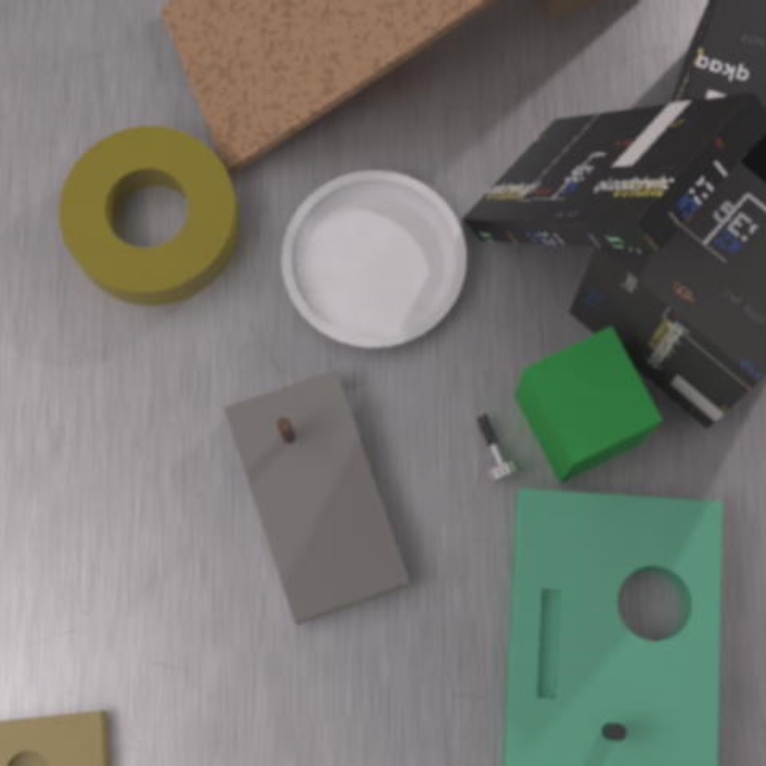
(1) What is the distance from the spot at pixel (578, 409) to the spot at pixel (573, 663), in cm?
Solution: 9.0 cm
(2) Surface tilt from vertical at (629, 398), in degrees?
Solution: 90°
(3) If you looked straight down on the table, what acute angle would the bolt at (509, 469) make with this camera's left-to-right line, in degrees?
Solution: 67°
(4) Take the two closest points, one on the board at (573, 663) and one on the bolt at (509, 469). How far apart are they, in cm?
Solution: 0.7 cm
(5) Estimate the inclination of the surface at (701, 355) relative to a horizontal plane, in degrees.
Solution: 90°
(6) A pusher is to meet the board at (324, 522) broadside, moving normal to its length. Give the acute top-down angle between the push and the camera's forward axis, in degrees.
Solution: 71°
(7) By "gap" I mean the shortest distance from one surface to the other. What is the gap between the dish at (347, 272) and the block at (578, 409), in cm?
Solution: 3.9 cm
